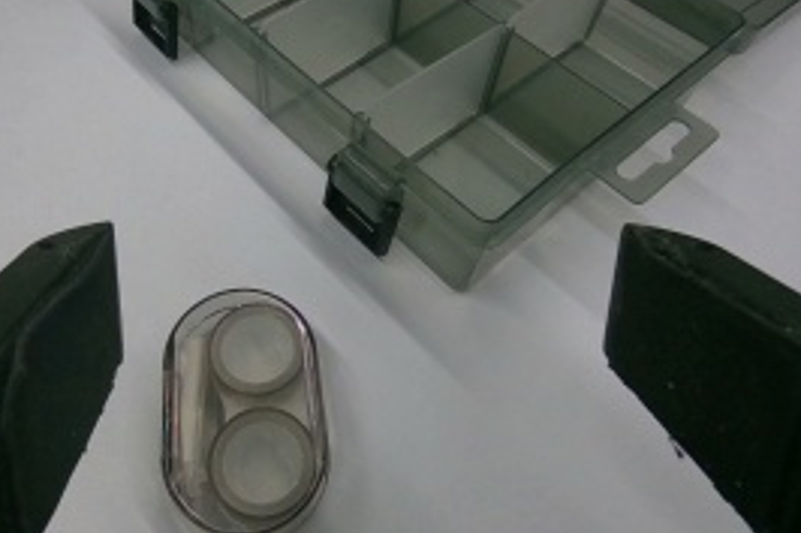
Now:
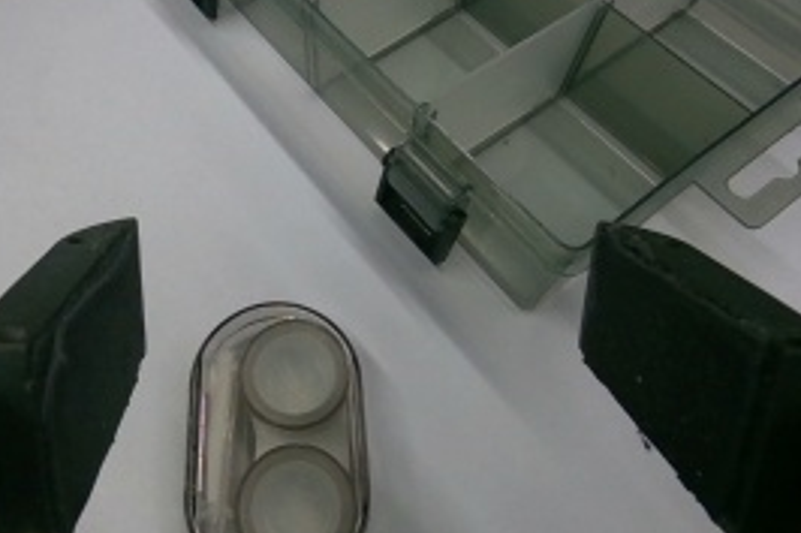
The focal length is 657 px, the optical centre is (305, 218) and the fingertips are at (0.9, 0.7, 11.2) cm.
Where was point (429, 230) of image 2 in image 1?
[370, 225]
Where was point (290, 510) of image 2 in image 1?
[258, 463]
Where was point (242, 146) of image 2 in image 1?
[203, 165]
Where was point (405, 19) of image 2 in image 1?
[343, 52]
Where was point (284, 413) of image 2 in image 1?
[249, 383]
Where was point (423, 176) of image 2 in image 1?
[364, 176]
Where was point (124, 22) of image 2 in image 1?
[93, 64]
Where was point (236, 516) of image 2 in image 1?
[209, 474]
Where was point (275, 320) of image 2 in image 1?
[238, 305]
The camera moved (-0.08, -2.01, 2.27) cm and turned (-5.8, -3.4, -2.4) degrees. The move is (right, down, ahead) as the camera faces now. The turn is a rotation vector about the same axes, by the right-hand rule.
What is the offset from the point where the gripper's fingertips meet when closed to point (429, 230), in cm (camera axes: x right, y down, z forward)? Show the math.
Match in image 1: (370, 225)
Lens distortion: small
Corrected for the turn = (370, 225) rotated by (5.8, 3.4, 2.4) degrees = (411, 162)
Shift in y = 162 − 230 = -68 px
Pixels from centre = 162 − 218 = -56 px
Depth = (focal length × move down − pixels from centre × move ahead) / shift = (657 × (-2.01) − (-56) × 2.27) / (-68) = (-1320.57 − (-127.12)) / (-68) = -1193.45 / (-68) = 17.6 cm
Right of the camera = (x − centre x) × depth / focal length = (429 − 305) × 17.6 / 657 = 3.3 cm
Down from the camera = (y − centre y) × depth / focal length = (230 − 218) × 17.6 / 657 = 0.3 cm
Offset = (right, down, depth) − fingertips = (3.3, 0.3, 17.6) − (0.9, 0.7, 11.2) = (2.4, -0.4, 6.4) cm
Would the fingertips close on that exact spot? no
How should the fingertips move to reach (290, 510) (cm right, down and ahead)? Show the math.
Match in image 1: (258, 463)
Lens distortion: small
Corrected for the turn = (258, 463) rotated by (5.8, 3.4, 2.4) degrees = (289, 388)
Shift in y = 388 − 510 = -122 px
Pixels from centre = 388 − 218 = 170 px
Depth = (focal length × move down − pixels from centre × move ahead) / shift = (657 × (-2.01) − 170 × 2.27) / (-122) = (-1320.57 − 385.9) / (-122) = -1706.47 / (-122) = 14.0 cm
Right of the camera = (x − centre x) × depth / focal length = (290 − 305) × 14.0 / 657 = -0.3 cm
Down from the camera = (y − centre y) × depth / focal length = (510 − 218) × 14.0 / 657 = 6.2 cm
Offset = (right, down, depth) − fingertips = (-0.3, 6.2, 14.0) − (0.9, 0.7, 11.2) = (-1.2, 5.5, 2.8) cm
Would the fingertips close on that exact spot? no
